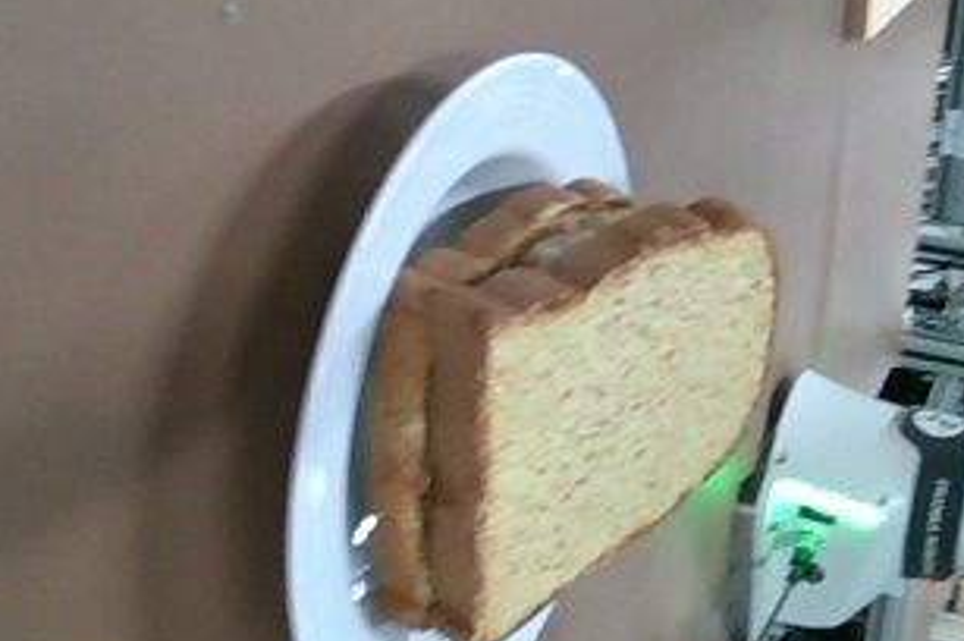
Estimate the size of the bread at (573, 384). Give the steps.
Real size: about 12.0 cm
Edge pixels: (573, 190), (573, 579)
Size in pixels = 579 - 190 = 389 px
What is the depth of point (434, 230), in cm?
35.4
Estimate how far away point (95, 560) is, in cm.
27.4
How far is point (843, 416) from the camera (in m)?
0.92
